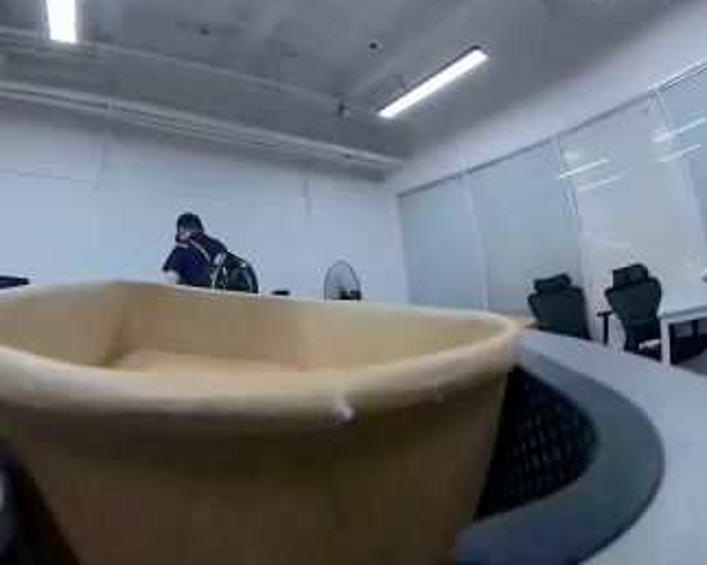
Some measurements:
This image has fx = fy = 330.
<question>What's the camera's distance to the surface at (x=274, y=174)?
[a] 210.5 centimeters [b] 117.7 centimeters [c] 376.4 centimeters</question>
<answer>c</answer>
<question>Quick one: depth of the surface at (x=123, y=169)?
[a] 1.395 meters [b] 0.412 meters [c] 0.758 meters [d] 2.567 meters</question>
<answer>d</answer>
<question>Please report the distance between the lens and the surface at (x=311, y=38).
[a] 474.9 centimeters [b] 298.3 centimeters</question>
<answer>b</answer>
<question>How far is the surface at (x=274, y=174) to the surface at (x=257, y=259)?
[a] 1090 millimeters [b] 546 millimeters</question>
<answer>a</answer>
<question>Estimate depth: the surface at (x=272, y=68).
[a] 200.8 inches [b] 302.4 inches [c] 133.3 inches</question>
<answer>c</answer>
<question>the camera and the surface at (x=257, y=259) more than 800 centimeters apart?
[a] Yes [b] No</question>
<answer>b</answer>
